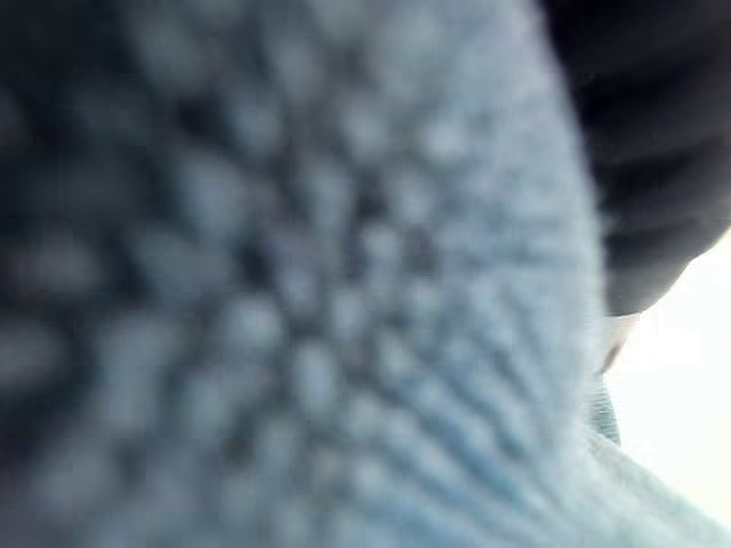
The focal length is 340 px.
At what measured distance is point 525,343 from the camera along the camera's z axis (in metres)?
0.075

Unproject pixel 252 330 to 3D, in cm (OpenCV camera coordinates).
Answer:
(-2.0, 0.8, 5.8)

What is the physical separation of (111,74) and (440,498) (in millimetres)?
87

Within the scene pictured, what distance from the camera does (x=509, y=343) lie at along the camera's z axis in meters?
0.072

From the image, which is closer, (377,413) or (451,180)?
(377,413)

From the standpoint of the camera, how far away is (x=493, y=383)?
65 millimetres

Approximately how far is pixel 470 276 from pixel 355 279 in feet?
0.085

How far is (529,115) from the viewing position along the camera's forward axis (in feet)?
0.293

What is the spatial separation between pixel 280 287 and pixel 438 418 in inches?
1.41

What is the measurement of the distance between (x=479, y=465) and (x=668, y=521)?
0.066m

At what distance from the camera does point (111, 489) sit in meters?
0.085

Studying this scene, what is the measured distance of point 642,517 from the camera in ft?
0.263

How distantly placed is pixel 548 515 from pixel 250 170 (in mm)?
83

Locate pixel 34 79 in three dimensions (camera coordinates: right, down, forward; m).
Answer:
(-0.048, -0.029, 0.048)

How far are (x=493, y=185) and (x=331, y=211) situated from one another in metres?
0.035

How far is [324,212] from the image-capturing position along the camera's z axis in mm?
63

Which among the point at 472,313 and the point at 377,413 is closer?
the point at 377,413

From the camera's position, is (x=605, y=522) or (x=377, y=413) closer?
(x=377, y=413)

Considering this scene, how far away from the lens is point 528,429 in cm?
7.0

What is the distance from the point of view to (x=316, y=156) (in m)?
0.063

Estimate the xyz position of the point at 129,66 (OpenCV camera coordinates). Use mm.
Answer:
(-37, -33, 53)
